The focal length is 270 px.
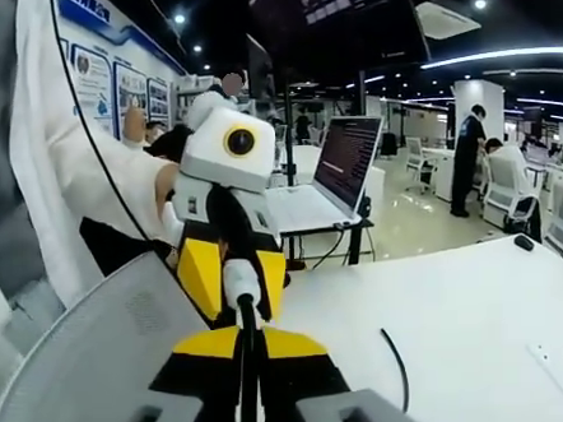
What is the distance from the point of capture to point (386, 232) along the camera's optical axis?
106.39 inches

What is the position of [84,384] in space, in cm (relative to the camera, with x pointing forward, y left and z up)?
(14.9, 16.7, -15.5)

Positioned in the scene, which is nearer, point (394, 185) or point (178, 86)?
point (178, 86)

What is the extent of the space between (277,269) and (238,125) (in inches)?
4.67

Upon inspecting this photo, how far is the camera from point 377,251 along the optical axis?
2.313 m

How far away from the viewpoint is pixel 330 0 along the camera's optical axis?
48.5 cm

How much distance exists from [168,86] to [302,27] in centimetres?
387.7

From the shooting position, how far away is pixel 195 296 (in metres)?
0.138

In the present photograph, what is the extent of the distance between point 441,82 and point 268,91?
536.4 cm

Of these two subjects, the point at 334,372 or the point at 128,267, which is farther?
the point at 128,267

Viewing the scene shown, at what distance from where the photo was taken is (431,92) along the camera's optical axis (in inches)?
190.75

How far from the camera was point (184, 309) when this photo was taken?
34.6cm

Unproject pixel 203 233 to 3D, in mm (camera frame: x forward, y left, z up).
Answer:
(164, 49, -15)

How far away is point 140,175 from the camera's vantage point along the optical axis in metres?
0.275

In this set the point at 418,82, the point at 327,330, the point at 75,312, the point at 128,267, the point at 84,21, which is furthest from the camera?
the point at 418,82

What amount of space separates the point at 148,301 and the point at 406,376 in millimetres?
412

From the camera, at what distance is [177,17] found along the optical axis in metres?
2.774
